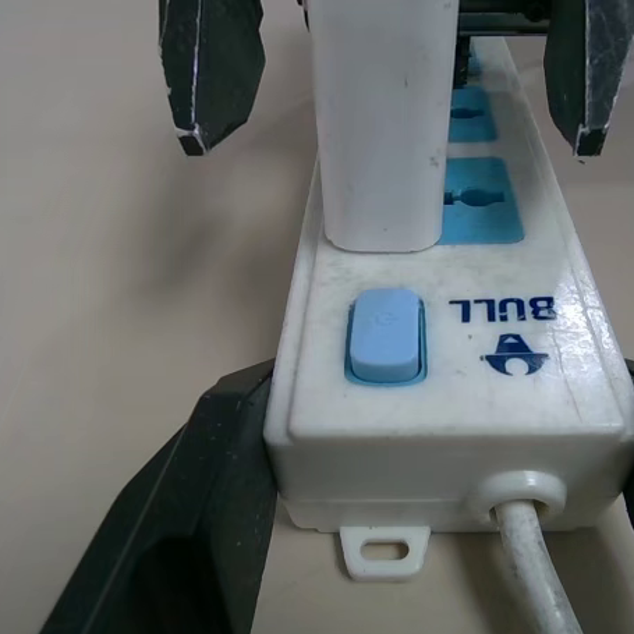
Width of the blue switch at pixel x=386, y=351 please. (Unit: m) ~0.012 metres
